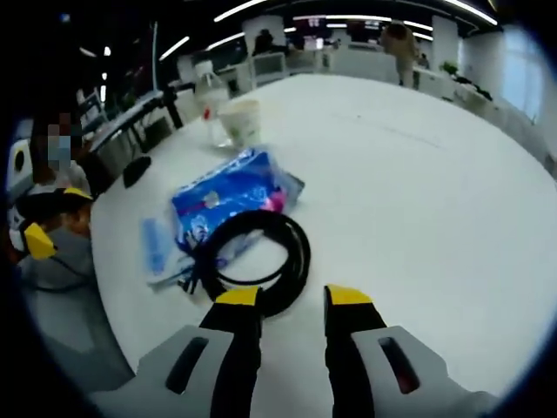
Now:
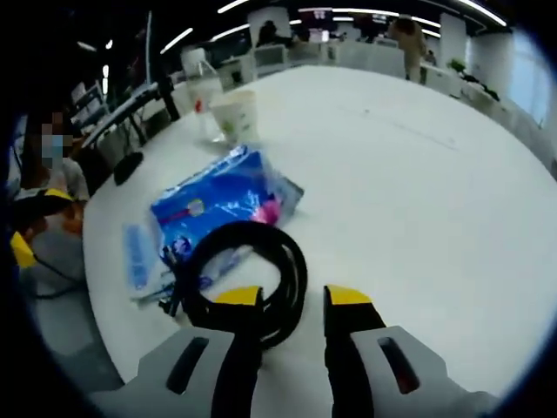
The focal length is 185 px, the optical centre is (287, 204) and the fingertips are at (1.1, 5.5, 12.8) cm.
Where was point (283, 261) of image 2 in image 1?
[290, 242]
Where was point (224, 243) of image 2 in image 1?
[238, 228]
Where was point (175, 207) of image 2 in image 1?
[193, 199]
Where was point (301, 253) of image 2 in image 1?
[305, 237]
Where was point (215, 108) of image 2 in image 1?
[223, 115]
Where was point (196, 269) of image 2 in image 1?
[212, 253]
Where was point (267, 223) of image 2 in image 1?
[275, 211]
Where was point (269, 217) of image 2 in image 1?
[276, 205]
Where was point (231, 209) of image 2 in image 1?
[243, 200]
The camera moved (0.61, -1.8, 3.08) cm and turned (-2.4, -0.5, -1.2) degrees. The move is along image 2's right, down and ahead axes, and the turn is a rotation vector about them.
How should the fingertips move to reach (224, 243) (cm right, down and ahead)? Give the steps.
In image 1: (238, 228)
Lens distortion: small
Without the rotation = (238, 228) rotated by (2.4, 0.5, 1.2) degrees = (240, 219)
Disparity in y = 219 - 243 = -24 px
Pixels from centre = 219 - 204 = 15 px
Depth = (focal length × move down - pixels from centre × move ahead) / disparity = (185 × (-1.8) - 15 × 3.08) / (-24) = (-333 - 46.2) / (-24) = -379.2 / (-24) = 15.8 cm
Right of the camera ≈ -5.6 cm
Down from the camera ≈ 3.6 cm
Offset = (right, down, depth) - fingertips = (-5.6, 3.6, 15.8) - (1.1, 5.5, 12.8) = (-6.7, -1.9, 3.0) cm
Between the fingers? no
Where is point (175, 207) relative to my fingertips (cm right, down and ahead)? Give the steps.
In image 1: (193, 199)
Lens distortion: too large to triangulate
Depth by eye ≈ 16.0 cm
Right of the camera ≈ -11.2 cm
Down from the camera ≈ 0.4 cm
Offset = (right, down, depth) - fingertips = (-11.2, 0.4, 16.0) - (1.1, 5.5, 12.8) = (-12.3, -5.1, 3.2) cm
Between the fingers? no
